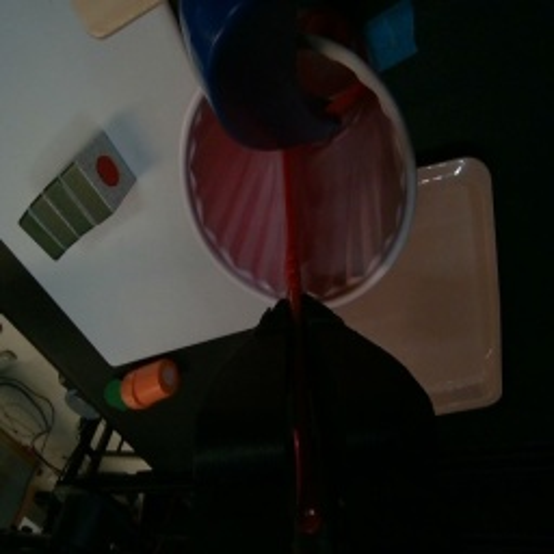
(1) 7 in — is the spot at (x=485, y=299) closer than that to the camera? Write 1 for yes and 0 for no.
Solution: 0
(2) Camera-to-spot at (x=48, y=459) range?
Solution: ~99.9 in
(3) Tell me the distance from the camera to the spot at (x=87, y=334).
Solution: ~16.7 in
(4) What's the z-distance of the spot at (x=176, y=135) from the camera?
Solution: ~10.3 in
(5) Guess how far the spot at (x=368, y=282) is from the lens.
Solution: ~6.1 in
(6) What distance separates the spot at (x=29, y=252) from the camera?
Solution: ~14.3 in
